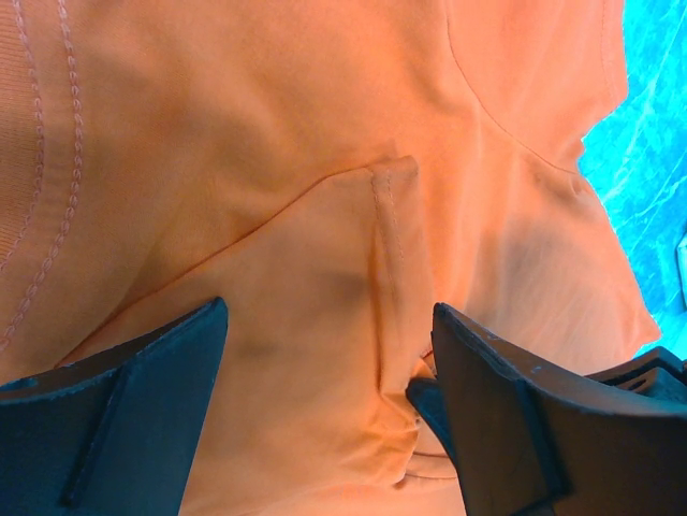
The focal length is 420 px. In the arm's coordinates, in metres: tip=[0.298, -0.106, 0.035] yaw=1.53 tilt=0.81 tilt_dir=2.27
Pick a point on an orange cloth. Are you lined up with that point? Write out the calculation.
Orange cloth: pixel (333, 166)
Where the gripper would land if it went straight down: (292, 288)
Gap right in the image: about 0.020 m
Gap up in the image: about 0.046 m
Image right, in the arm's axes = (cos(yaw), sin(yaw)) = (cos(1.53), sin(1.53)) = (0.041, 0.999)
Image up, in the arm's axes = (-sin(yaw), cos(yaw)) = (-0.999, 0.041)
Move = gap right * image right + gap up * image up = 0.020 * (0.041, 0.999) + 0.046 * (-0.999, 0.041) = (-0.045, 0.022) m
New position = tip + move = (0.298, -0.106) + (-0.045, 0.022) = (0.253, -0.084) m
Distance to move = sqrt((-0.045)^2 + 0.022^2) = 0.050 m
Lined up (within 0.02 m)? 0.050 >= 0.02, so no
